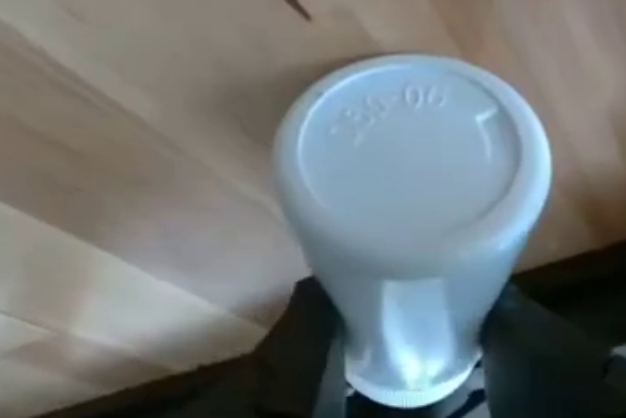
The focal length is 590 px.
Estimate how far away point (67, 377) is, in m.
0.221
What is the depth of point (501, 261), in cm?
7.9
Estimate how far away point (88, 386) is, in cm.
23.0
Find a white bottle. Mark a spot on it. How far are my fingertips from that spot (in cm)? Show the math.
Where the fingertips would meet: at (423, 302), depth ~ 10.9 cm
White bottle: at (413, 149), depth ~ 8.4 cm
Ahead = object depth - fingertip depth = 8.4 - 10.9 = -2.5 cm
Right of the fingertips ~ -0.4 cm
Down from the fingertips ~ -2.6 cm
Straight-line distance = sqrt(ahead**2 + right**2 + down**2) = sqrt((-2.5)**2 + (-0.4)**2 + (-2.6)**2) = 3.6 cm
